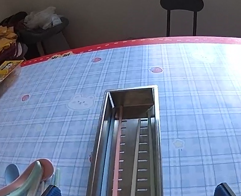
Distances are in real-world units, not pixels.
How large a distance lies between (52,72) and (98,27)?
837mm

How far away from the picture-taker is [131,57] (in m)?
0.51

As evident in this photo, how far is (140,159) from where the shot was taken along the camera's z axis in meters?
0.28

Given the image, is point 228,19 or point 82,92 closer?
point 82,92

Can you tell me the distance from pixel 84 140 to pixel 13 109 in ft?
0.87

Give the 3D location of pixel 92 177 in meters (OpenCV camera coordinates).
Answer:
(-0.038, 0.102, 0.230)

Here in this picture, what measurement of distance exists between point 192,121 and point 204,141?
4.5 cm

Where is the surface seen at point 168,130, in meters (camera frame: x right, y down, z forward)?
(0.081, 0.053, 0.310)

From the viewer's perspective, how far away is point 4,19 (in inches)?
43.77

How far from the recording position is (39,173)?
268 millimetres

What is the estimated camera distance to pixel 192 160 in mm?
259

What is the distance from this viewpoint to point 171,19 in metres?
1.11

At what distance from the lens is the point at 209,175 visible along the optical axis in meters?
0.23

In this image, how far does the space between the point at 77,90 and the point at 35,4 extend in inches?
43.50

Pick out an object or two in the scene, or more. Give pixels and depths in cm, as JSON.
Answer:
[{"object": "blue checked tablecloth", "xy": [230, 117], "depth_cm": 30.2}, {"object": "steel tray", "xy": [156, 172], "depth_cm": 22.0}]

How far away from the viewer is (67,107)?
0.41 meters

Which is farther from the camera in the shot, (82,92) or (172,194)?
(82,92)

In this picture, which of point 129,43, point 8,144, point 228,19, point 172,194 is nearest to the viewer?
point 172,194
